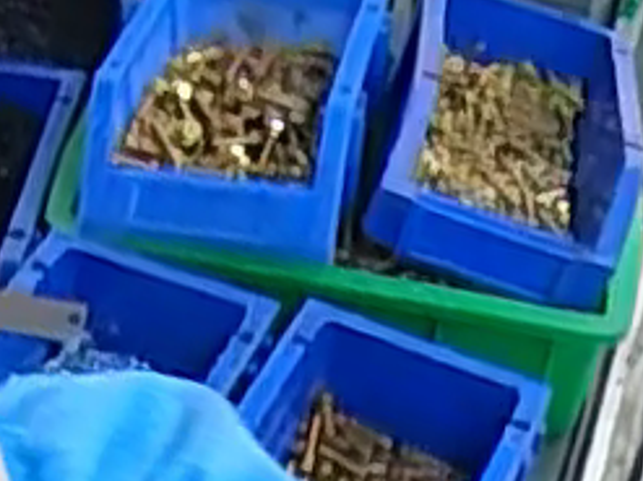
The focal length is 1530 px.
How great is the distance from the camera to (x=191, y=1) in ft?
2.319

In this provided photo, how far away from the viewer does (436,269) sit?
24.49 inches

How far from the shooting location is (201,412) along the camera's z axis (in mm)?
339

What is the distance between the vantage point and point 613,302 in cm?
61.7

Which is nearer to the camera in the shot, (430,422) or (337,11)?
(430,422)

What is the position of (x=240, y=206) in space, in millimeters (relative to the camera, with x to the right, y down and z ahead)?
(-32, -14, 616)

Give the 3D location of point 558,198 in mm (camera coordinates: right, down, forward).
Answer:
(101, -18, 661)

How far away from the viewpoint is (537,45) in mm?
716

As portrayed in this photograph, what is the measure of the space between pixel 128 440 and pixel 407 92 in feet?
0.974

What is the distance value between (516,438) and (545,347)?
0.058 m

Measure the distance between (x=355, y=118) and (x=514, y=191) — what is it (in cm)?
8.1

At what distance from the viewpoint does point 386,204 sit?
24.18 inches

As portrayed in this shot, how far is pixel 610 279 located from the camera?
61.3cm

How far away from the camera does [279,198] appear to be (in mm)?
615

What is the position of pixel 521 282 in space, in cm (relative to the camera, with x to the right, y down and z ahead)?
(8.0, 1.6, 61.9)

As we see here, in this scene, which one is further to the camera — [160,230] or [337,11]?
[337,11]

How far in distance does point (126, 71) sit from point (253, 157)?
0.214 feet

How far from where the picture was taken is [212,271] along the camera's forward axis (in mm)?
612

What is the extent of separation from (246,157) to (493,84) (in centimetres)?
14.8

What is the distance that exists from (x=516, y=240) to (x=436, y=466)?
95 millimetres
